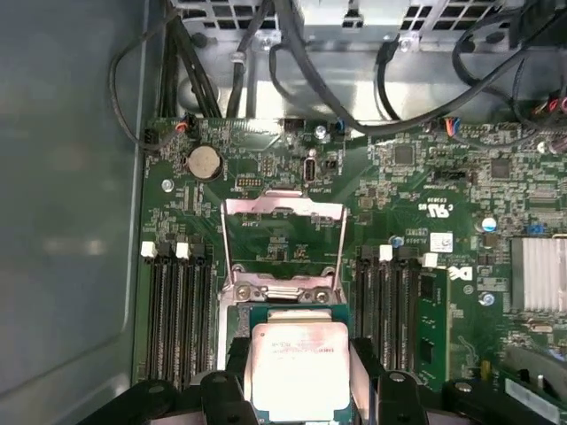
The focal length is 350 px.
Q: Work out how far the green board at (425,186) is from the point at (167,244).
1) 90 mm
2) 30 mm
3) 157 mm
4) 52 mm
A: 3)
Q: Work out how far the cpu cover at (283,203) is from the point at (227,60).
1) 348 mm
2) 197 mm
3) 111 mm
A: 3)
Q: Work out how far the point at (213,376) is from the point at (444,275).
1) 212 mm
2) 125 mm
A: 2)
